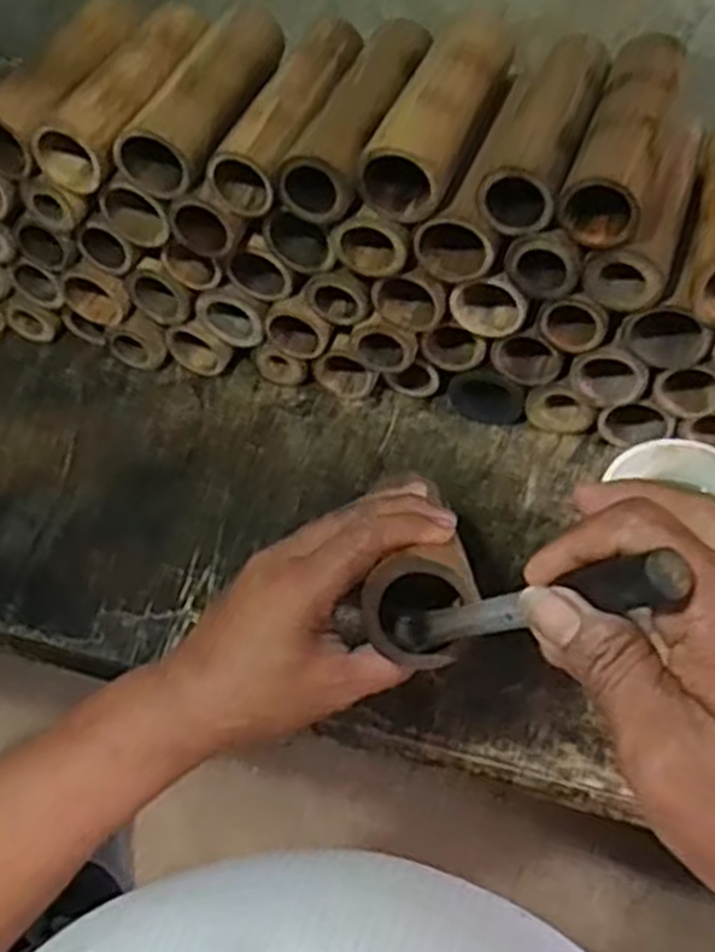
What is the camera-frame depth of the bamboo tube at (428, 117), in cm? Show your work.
Opposite edges: (501, 18), (378, 214)
Physical size across the line of sight ≈ 15.5 cm
Size in the image = √((501 - 378)² + (214 - 18)²) = 231 px
Focal length ≈ 900 px
Distance from the camera = focal length × physical size / size in the image = 900 × 15.5 / 231 = 60.4 cm
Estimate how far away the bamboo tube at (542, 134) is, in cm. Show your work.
Opposite edges: (576, 34), (500, 233)
Physical size across the line of sight ≈ 14.3 cm
Size in the image = √((576 - 500)² + (233 - 34)²) = 213 px
Distance from the camera = focal length × physical size / size in the image = 900 × 14.3 / 213 = 60.4 cm
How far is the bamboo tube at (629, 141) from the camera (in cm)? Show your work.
Opposite edges: (669, 35), (583, 246)
Physical size across the line of sight ≈ 14.7 cm
Size in the image = √((669 - 583)² + (246 - 35)²) = 228 px
Distance from the camera = focal length × physical size / size in the image = 900 × 14.7 / 228 = 58.0 cm
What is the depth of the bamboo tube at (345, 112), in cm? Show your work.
Opposite edges: (400, 19), (302, 220)
Physical size across the line of sight ≈ 15.4 cm
Size in the image = √((400 - 302)² + (220 - 19)²) = 224 px
Distance from the camera = focal length × physical size / size in the image = 900 × 15.4 / 224 = 61.9 cm
